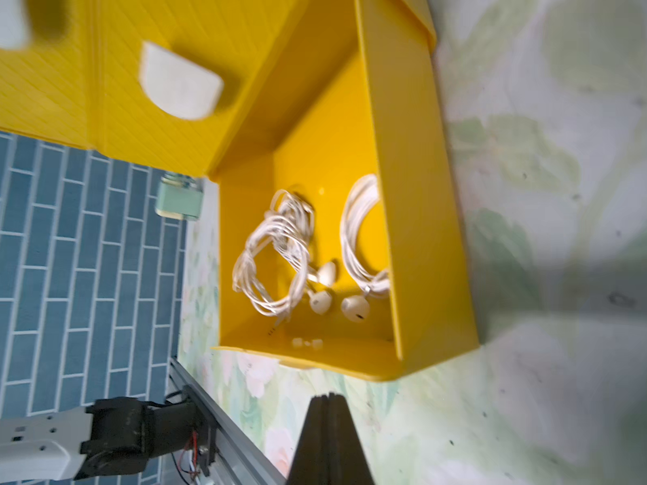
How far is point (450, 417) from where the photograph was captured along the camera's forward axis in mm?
129

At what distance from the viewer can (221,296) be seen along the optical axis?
22.7cm

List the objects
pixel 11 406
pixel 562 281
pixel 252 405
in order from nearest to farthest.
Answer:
pixel 562 281, pixel 252 405, pixel 11 406

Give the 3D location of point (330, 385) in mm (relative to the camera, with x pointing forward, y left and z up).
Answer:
(199, -5, -100)

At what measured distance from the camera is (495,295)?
0.120 meters

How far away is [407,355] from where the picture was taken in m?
0.086

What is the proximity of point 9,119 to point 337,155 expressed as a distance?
0.658 feet

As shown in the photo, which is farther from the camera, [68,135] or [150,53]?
[68,135]

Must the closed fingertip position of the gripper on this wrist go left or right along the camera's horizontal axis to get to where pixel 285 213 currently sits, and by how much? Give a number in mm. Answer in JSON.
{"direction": "left", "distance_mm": 33}

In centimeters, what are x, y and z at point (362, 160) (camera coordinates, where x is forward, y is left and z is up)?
(18.8, -2.6, 5.2)

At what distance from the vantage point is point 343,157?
0.669ft

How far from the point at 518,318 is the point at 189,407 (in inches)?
19.30

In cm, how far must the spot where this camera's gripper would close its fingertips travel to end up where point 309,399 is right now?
14.1

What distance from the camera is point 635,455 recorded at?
0.275ft

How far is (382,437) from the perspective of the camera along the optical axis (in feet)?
0.522

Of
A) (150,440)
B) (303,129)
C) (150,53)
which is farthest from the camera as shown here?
(150,440)

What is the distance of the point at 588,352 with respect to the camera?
95mm

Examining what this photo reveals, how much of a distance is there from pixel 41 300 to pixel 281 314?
663 mm

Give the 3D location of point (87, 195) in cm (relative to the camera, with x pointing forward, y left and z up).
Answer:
(63.8, 55.4, 10.2)

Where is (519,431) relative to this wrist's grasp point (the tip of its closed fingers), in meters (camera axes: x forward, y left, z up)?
(0.014, -0.079, -0.017)

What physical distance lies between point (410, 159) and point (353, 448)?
0.096 metres

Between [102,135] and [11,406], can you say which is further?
[11,406]

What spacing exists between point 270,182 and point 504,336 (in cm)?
22.7

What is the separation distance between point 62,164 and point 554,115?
0.860 meters

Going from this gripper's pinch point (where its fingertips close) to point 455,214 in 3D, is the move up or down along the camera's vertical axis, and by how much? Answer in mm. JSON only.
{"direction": "up", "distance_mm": 66}

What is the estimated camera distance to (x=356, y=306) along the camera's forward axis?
0.522 feet

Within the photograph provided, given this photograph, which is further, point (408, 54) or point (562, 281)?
point (408, 54)
